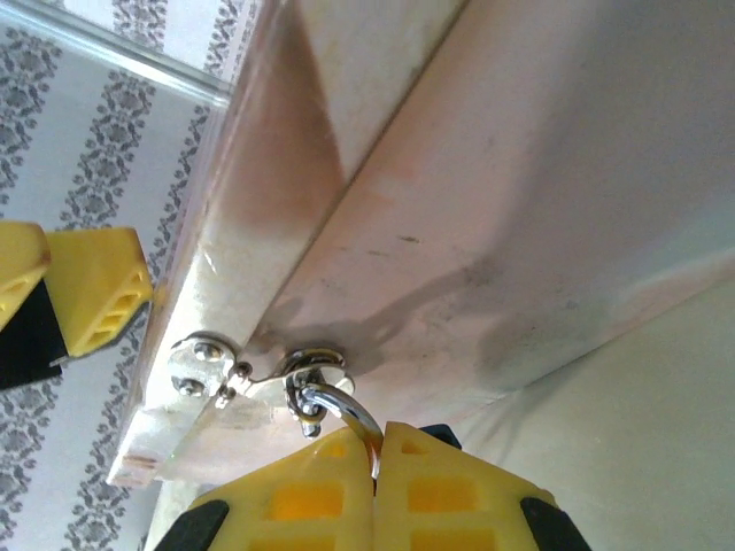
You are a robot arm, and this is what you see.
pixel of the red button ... Not in view
